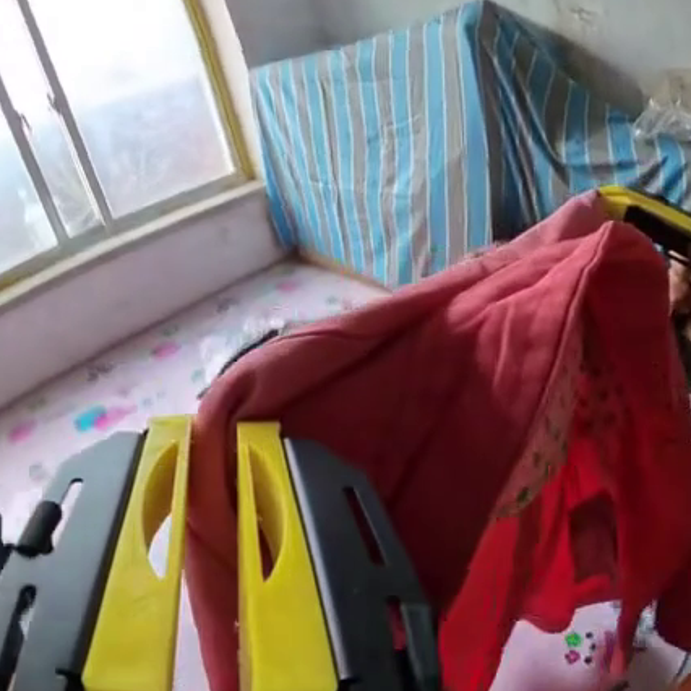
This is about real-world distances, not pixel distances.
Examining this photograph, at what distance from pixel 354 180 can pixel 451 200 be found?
1.390 feet

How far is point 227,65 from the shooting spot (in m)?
1.922

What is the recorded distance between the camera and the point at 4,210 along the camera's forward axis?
1.533 meters

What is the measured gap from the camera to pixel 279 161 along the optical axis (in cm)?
198.7

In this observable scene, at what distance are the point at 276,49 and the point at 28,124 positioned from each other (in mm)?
1161

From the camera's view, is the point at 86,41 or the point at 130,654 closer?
the point at 130,654

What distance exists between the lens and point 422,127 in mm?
1459

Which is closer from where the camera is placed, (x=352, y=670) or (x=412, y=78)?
(x=352, y=670)

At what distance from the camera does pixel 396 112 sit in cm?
150.0

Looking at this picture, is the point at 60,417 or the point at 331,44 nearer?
the point at 60,417

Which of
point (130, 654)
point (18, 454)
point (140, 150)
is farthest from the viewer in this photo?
point (140, 150)

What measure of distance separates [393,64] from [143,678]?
5.589ft

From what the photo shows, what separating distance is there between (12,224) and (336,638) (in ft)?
7.002

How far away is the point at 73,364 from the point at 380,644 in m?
2.078

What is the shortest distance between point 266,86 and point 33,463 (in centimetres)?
177.9

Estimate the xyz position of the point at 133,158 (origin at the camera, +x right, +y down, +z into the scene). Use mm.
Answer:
(-901, -901, 1870)

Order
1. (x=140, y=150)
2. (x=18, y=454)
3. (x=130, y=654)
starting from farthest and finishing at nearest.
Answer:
(x=140, y=150) → (x=18, y=454) → (x=130, y=654)

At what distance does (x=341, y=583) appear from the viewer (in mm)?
76

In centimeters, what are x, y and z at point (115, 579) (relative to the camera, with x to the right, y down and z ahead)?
(-3.7, 4.0, 6.3)

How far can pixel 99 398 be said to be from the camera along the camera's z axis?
155.3cm

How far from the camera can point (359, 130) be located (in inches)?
64.20

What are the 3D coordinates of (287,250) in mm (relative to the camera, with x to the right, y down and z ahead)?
(-276, -485, 2328)

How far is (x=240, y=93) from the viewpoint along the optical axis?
1.965 meters
